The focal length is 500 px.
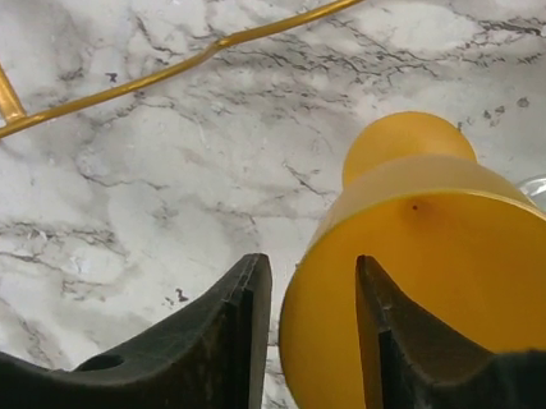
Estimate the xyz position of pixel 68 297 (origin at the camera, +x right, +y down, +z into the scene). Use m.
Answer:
(-0.133, 0.061, 0.343)

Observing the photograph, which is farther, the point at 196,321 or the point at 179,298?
the point at 179,298

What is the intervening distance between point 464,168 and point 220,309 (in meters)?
0.08

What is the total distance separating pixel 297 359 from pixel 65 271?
24.7 centimetres

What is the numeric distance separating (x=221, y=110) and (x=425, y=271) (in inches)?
5.80

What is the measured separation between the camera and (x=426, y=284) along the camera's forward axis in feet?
0.64

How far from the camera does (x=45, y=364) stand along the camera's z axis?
0.36 meters

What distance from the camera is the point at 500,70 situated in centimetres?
24.7

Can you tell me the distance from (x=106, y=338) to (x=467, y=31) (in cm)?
29.2

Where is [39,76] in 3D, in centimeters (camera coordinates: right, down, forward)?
(-13.3, -7.4, 30.1)

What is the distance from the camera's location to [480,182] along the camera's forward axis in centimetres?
11.6

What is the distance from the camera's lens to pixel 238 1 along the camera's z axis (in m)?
0.27

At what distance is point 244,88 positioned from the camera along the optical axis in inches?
10.96

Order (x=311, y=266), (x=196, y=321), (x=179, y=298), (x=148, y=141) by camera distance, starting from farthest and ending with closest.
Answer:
1. (x=179, y=298)
2. (x=148, y=141)
3. (x=311, y=266)
4. (x=196, y=321)

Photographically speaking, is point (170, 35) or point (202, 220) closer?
point (170, 35)

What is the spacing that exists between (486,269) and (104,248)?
0.784 ft

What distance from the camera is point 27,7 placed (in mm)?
291

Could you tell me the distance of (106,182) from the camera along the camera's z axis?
312 mm

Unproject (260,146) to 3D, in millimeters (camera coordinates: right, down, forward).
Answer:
(-7, -33, 286)

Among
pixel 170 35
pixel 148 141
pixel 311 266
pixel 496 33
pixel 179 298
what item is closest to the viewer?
pixel 311 266

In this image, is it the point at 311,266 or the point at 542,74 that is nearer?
the point at 311,266

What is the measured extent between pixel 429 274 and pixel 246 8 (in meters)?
0.17

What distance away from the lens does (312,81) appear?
269 mm
